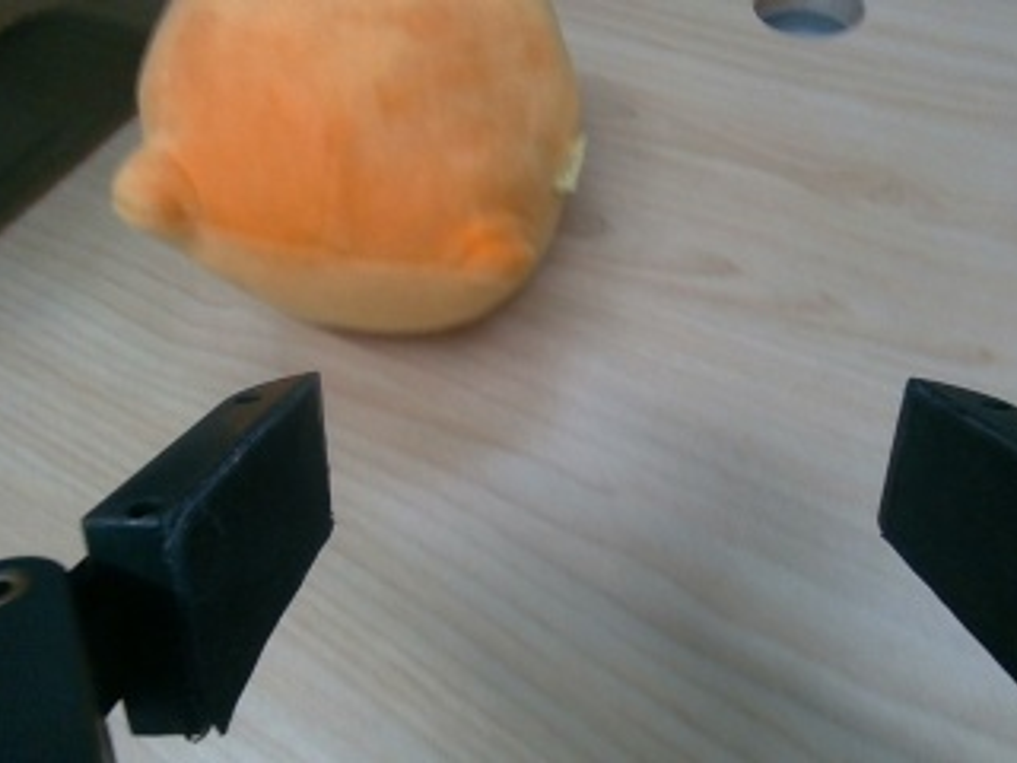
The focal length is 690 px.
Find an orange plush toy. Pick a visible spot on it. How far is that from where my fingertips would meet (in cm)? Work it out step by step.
Where the fingertips would meet: pixel (590, 421), depth ≈ 11.2 cm
Orange plush toy: pixel (351, 166), depth ≈ 17.1 cm
Ahead = object depth - fingertip depth = 17.1 - 11.2 = 5.9 cm
Right of the fingertips ≈ -5.5 cm
Down from the fingertips ≈ -6.0 cm
Distance = √(ahead² + right² + down²) = √(5.9² + (-5.5)² + (-6.0)²) = 10.1 cm
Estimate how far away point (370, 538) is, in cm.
20.3
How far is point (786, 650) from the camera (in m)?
0.177
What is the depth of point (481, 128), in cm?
18.5
